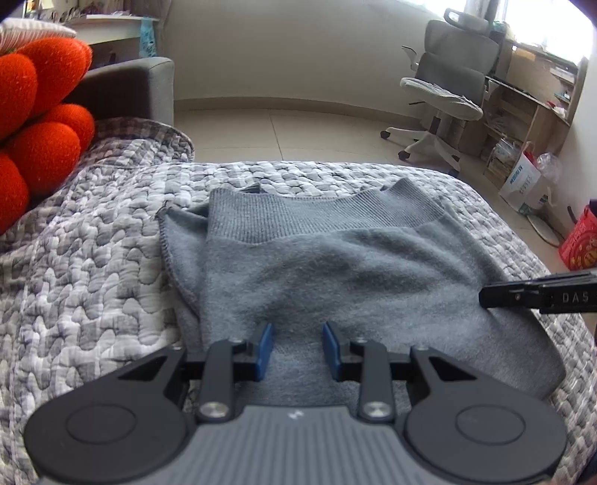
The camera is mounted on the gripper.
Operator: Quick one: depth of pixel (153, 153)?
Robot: 0.428 m
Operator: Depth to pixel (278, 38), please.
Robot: 1.447 m
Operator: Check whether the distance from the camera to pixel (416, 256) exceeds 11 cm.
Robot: Yes
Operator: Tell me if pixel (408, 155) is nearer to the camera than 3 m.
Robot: Yes
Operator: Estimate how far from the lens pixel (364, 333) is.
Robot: 0.166 m
